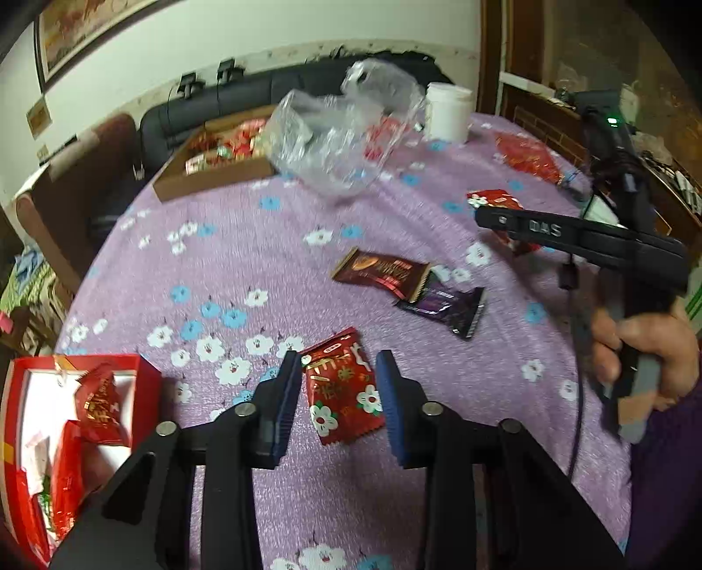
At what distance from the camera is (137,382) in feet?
0.440

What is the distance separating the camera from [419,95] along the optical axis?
283 mm

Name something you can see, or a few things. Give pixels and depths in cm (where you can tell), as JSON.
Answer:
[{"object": "crumpled clear plastic bag", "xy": [337, 131]}, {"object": "brown packet", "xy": [381, 273], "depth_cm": 20.9}, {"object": "white jar", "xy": [447, 111], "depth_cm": 35.9}, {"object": "red flowered snack packet", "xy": [342, 388], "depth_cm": 15.5}, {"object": "red box", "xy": [78, 420]}, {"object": "dark purple packet", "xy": [445, 307], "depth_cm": 18.4}]

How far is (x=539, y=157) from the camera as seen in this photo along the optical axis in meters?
0.345

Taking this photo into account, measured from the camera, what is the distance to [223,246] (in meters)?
0.265

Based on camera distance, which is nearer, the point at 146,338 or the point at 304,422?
the point at 304,422

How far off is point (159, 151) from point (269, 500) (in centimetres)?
162.0

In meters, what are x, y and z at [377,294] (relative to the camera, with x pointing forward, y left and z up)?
(0.214, -0.031, -0.005)

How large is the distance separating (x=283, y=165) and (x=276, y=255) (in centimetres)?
12.6

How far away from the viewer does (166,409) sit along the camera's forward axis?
15.7 centimetres

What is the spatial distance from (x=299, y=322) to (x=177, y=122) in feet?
4.915

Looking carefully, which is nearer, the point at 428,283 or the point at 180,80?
the point at 428,283

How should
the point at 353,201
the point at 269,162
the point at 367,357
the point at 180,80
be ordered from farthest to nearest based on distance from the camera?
the point at 180,80, the point at 269,162, the point at 353,201, the point at 367,357

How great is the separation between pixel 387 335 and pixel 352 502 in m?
0.117

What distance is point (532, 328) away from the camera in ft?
0.585

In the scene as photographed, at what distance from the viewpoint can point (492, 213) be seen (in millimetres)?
178

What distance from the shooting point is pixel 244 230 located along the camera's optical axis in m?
0.279

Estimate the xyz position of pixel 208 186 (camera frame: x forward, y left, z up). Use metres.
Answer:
(0.345, 0.190, 0.148)
